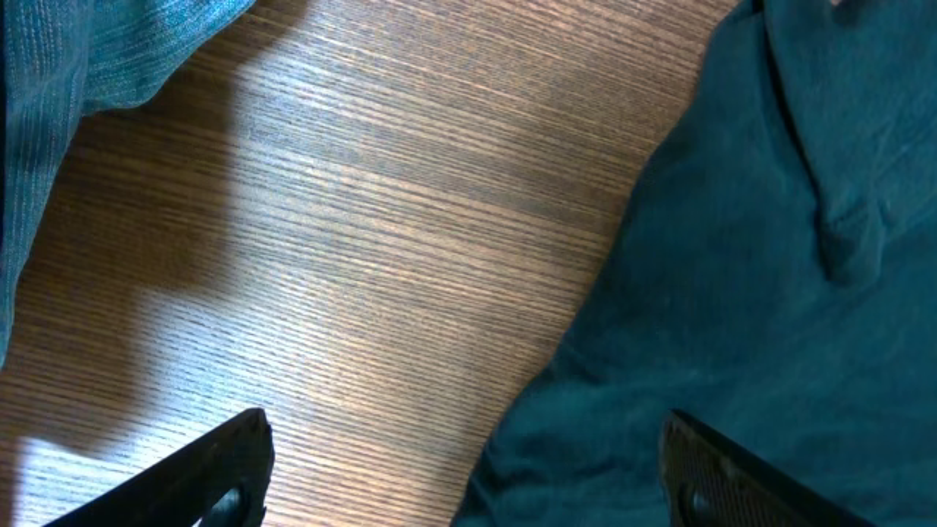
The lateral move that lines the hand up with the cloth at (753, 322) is 0.10 m right.
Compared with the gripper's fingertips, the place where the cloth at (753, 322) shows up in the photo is higher.
